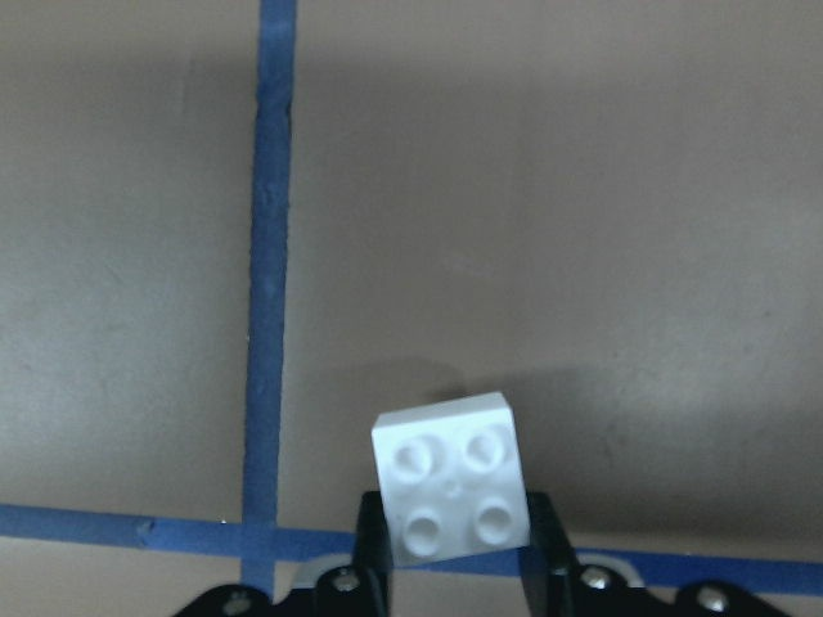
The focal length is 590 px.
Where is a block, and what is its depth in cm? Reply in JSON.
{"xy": [446, 456], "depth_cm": 14.7}
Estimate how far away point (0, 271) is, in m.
0.176
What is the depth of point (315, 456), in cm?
17.6
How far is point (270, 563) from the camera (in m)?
0.178
